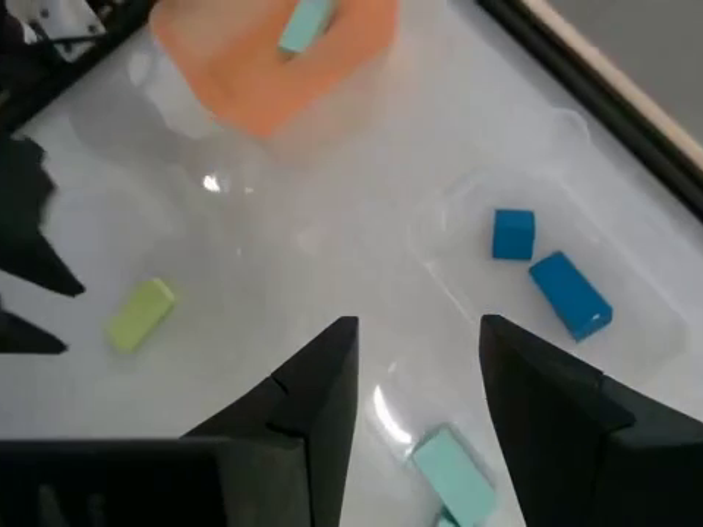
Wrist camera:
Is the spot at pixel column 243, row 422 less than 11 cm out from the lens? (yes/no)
yes
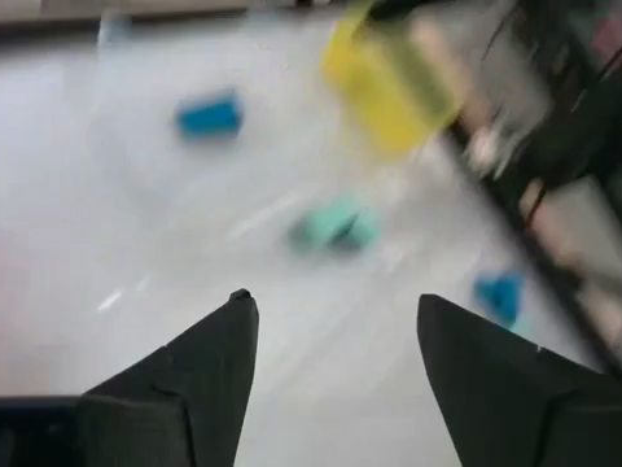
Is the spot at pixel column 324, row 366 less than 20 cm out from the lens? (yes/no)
no
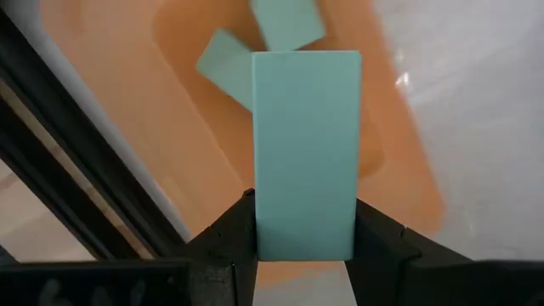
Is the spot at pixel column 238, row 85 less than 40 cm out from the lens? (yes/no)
yes
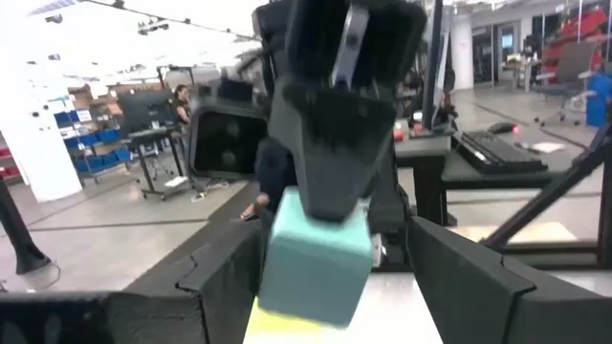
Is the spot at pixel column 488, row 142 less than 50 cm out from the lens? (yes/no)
no
